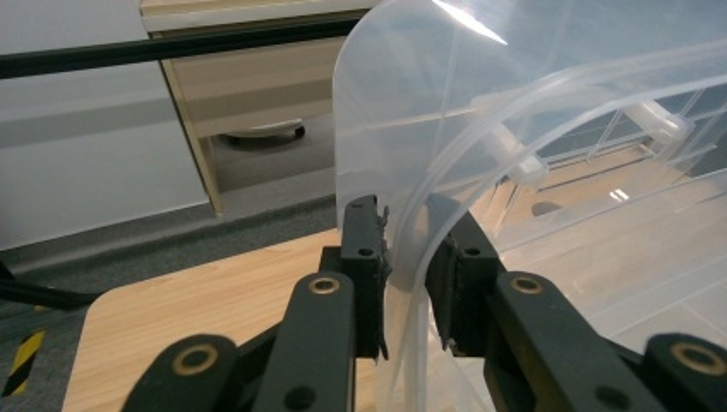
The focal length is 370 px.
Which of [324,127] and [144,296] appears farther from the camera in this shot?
[324,127]

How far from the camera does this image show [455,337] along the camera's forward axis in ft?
0.270

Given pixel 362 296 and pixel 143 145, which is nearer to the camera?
pixel 362 296

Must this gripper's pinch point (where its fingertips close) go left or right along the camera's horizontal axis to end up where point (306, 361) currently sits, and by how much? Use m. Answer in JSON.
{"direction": "left", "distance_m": 0.018}

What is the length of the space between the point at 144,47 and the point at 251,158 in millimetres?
987

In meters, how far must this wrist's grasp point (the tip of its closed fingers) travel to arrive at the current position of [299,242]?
0.355

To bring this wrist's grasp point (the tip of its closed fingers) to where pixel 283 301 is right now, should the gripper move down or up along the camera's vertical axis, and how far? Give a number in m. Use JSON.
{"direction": "down", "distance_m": 0.092}

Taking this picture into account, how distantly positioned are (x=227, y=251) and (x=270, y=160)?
59.6 cm

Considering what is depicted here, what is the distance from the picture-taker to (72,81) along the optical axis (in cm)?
104.6

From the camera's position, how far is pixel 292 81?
1.307 m

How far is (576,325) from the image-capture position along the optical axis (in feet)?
0.200

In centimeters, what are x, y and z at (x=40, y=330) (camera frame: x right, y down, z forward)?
(-93.3, 36.0, 106.4)

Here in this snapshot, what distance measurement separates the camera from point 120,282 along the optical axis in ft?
3.980

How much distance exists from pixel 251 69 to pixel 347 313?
4.315 feet

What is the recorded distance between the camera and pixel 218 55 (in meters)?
1.176

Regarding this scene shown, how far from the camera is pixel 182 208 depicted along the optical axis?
1394mm

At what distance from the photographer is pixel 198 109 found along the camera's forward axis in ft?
4.067

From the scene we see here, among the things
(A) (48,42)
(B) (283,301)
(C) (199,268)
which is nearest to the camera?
(B) (283,301)

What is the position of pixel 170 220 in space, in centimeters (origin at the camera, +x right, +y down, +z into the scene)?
(-72.8, 5.7, 139.3)

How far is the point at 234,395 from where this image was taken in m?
0.057

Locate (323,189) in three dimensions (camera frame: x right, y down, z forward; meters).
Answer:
(-0.174, -0.067, 1.581)

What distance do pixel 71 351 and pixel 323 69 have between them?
3.756 feet

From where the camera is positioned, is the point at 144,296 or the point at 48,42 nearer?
the point at 144,296

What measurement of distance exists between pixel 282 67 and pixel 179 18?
33.7 cm

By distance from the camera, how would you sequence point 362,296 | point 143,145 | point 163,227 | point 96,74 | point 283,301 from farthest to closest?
point 163,227
point 143,145
point 96,74
point 283,301
point 362,296

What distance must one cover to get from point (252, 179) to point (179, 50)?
2.767 ft

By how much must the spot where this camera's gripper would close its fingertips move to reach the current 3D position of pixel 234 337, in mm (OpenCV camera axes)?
(-134, 118, 240)
